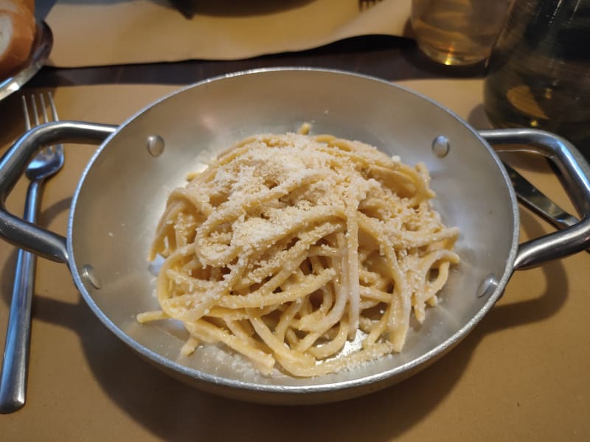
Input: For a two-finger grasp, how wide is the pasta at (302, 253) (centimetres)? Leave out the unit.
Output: 14.3
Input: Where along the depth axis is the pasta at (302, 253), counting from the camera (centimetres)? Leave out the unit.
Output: 28.1
